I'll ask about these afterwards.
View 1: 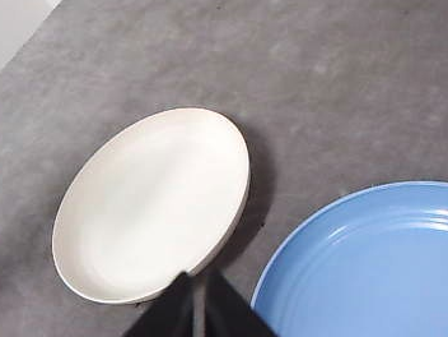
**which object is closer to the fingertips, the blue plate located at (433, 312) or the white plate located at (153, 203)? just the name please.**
the blue plate

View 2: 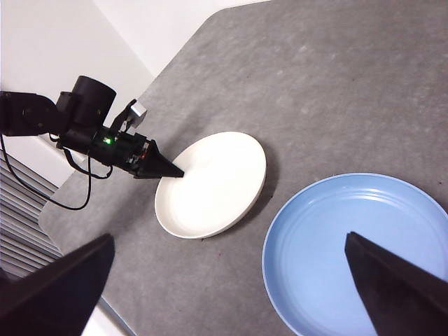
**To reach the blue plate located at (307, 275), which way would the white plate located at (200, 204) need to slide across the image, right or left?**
right

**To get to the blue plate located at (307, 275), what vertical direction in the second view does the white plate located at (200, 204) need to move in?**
down

